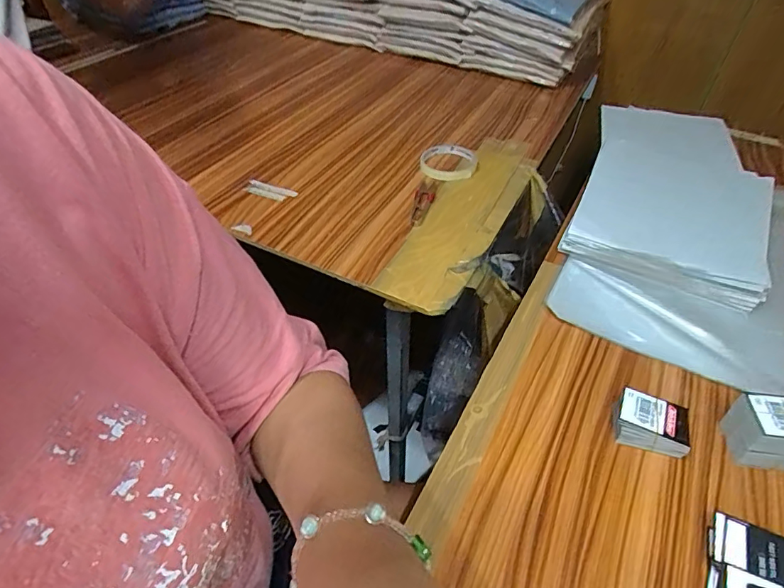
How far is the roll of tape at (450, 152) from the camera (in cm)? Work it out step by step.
Opposite edges: (419, 162), (477, 162)
True span ≈ 8.6 cm
Span in the image = 477 - 419 = 58 px
Focal length ≈ 470 px
Distance = focal length × true span / span in the image = 470 × 8.6 / 58 = 69.7 cm
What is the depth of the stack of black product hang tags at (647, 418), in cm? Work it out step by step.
Opposite edges: (613, 413), (689, 432)
True span ≈ 6.5 cm
Span in the image = √((689 - 613)² + (432 - 413)²) = 78 px
Distance = focal length × true span / span in the image = 470 × 6.5 / 78 = 39.2 cm
